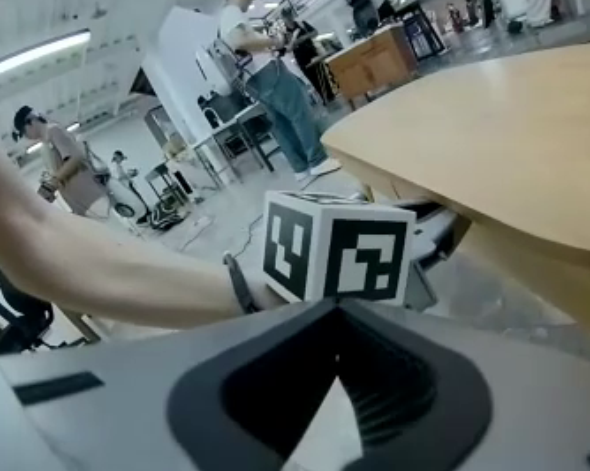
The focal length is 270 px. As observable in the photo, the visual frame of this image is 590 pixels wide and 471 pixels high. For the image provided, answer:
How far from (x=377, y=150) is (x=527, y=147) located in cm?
25.1

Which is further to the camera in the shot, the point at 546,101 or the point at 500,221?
the point at 546,101

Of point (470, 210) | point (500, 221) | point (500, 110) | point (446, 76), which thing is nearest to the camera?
point (500, 221)

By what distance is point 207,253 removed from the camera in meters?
1.97

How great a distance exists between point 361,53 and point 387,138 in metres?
1.65

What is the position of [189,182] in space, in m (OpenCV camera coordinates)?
(-1.681, -0.781, 4.128)

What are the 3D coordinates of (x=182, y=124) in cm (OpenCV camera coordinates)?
(-196.0, -178.6, 416.3)

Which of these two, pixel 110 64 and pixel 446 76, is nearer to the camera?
pixel 446 76

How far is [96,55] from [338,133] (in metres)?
4.58

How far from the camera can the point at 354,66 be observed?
1698 mm

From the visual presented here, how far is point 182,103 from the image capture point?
3688 mm

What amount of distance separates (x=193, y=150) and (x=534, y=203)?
4.34 meters

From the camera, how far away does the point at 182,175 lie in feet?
13.37

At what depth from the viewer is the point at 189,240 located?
2.51m

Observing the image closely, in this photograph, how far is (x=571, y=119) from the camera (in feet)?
0.55

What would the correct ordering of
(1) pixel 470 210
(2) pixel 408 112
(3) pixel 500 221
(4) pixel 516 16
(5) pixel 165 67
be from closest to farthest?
(3) pixel 500 221, (1) pixel 470 210, (2) pixel 408 112, (4) pixel 516 16, (5) pixel 165 67

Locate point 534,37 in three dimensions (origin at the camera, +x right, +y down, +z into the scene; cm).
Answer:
(170.0, -131.5, 107.9)

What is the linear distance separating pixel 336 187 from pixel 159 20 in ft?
12.30

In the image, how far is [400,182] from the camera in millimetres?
321

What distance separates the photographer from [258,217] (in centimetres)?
201.3

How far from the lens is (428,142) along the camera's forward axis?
32.9 cm

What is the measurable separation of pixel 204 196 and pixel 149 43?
103.71 inches
